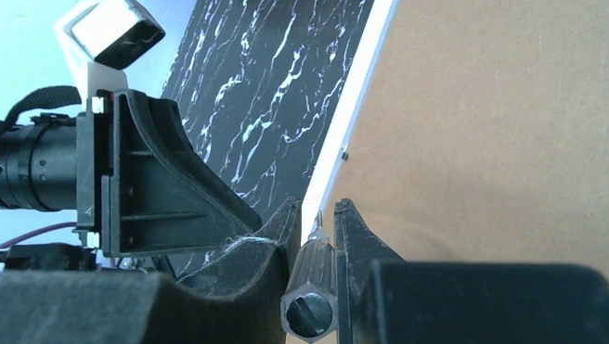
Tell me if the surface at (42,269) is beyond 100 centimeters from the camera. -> No.
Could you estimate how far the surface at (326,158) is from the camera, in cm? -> 27.0
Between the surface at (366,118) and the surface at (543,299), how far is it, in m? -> 0.226
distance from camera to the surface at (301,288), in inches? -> 3.7
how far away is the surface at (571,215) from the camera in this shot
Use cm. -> 14.6
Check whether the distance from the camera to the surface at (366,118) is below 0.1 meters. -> No.
